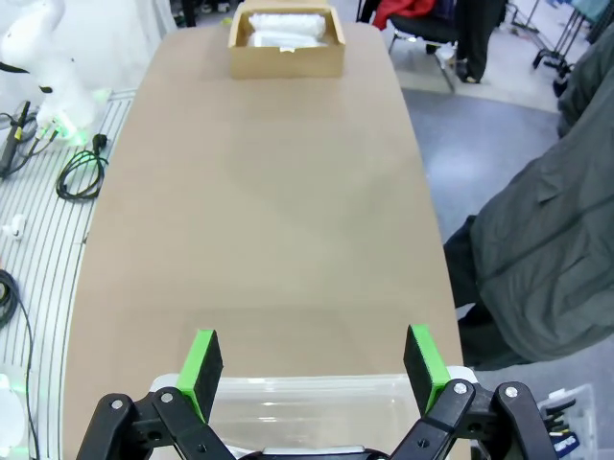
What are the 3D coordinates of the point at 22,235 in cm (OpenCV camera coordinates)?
(-69.8, -0.4, 65.3)

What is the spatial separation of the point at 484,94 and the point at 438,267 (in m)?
2.221

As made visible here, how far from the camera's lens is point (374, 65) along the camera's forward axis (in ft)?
2.458

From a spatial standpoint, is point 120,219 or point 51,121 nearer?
point 120,219

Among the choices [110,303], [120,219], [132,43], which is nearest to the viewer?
[110,303]

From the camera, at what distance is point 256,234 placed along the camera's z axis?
53.6 cm

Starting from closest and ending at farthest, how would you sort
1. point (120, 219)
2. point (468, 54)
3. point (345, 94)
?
point (120, 219) → point (345, 94) → point (468, 54)

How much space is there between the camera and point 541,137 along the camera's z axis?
6.593 feet

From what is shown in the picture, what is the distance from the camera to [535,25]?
2.841m

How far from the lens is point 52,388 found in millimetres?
514

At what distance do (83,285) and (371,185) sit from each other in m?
0.511

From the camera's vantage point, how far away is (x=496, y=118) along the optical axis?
6.672ft

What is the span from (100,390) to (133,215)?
0.963 ft

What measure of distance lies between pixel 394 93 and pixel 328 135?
0.207 m

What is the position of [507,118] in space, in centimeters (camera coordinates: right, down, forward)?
(138.6, -82.3, 205.4)

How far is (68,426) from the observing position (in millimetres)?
377

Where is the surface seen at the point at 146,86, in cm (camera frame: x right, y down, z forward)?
(-37.5, -34.9, 70.2)

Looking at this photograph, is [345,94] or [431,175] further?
[431,175]

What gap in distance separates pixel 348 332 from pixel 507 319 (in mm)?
319

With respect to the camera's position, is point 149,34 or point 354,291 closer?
point 354,291

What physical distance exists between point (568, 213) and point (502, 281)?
19.1 centimetres

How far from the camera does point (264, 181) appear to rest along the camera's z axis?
58.2 centimetres

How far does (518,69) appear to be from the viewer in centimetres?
240.3
